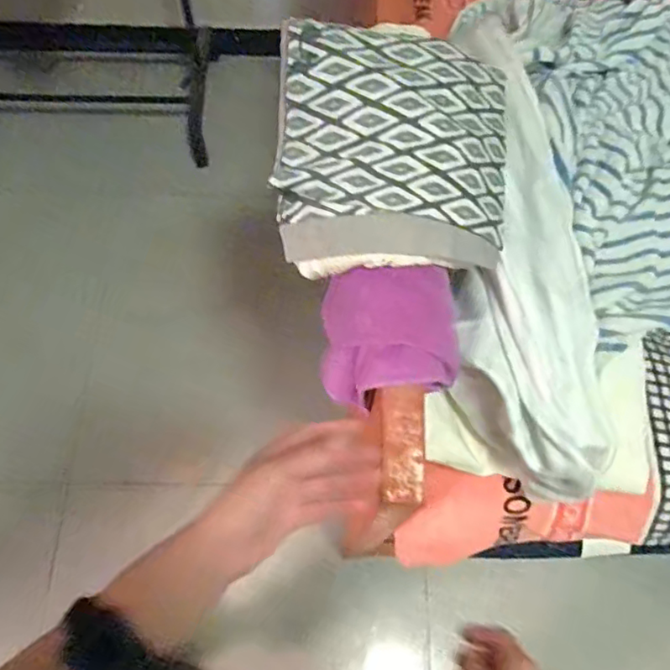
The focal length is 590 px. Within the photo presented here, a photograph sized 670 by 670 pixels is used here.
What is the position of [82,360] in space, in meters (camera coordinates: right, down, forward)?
(-0.729, 0.075, 1.722)

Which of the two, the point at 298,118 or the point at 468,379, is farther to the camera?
the point at 468,379

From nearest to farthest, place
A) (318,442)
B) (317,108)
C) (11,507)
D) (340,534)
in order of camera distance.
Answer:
(318,442), (317,108), (340,534), (11,507)

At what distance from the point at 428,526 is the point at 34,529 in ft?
4.058

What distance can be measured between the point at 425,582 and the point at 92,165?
1.393 metres

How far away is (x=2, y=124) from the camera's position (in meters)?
1.639

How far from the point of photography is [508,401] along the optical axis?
570mm

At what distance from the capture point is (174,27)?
164.9 cm

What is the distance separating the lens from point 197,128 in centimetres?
169.3

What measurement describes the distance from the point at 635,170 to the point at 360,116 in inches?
18.41

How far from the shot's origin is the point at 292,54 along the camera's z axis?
0.537m

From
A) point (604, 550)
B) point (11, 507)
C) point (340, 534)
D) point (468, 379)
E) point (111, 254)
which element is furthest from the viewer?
point (111, 254)

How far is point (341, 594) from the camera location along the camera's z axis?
1.258m

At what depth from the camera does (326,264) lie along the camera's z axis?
22.23 inches

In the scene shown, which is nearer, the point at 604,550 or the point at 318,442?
the point at 318,442

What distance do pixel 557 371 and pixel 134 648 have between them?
0.441m

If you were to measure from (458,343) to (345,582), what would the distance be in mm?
863

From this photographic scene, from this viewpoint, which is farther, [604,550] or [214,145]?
[214,145]

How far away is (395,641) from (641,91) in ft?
3.697

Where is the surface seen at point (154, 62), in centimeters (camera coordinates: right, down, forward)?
(-51.5, -77.6, 170.5)

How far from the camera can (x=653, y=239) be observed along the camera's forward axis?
0.798 m

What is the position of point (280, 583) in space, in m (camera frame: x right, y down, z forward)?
(-0.112, 0.520, 1.229)

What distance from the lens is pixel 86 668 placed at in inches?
14.03
